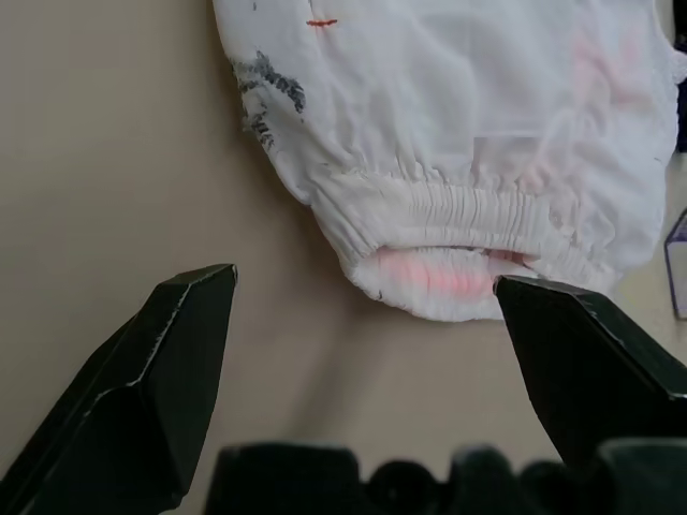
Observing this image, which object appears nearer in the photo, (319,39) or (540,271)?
(319,39)

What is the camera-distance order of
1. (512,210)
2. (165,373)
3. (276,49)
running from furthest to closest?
(512,210), (276,49), (165,373)

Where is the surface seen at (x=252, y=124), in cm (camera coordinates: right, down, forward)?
(-2.6, -4.0, 12.8)

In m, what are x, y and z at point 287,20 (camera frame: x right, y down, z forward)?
(-0.014, -0.067, 0.119)

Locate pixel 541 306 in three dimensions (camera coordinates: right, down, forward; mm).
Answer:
(39, 10, 81)

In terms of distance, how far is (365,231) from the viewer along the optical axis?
13.1cm

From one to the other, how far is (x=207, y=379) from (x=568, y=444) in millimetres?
66

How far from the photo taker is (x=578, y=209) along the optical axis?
0.660 ft

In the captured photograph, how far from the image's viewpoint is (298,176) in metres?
0.13

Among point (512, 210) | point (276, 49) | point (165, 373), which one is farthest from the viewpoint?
point (512, 210)

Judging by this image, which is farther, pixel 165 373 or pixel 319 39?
pixel 319 39

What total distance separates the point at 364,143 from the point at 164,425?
0.320 ft

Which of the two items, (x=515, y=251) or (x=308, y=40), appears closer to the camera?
(x=308, y=40)

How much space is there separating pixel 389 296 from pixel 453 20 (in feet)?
0.34

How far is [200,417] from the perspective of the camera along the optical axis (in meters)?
0.07

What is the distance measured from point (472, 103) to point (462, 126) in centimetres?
1.1

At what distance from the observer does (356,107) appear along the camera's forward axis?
12.9 centimetres

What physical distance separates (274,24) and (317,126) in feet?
0.10

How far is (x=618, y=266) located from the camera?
0.740 ft

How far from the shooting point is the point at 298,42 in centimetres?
12.0

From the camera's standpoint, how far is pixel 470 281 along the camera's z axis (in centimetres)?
17.0

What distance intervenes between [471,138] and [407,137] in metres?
0.03

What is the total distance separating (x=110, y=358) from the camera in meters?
0.06
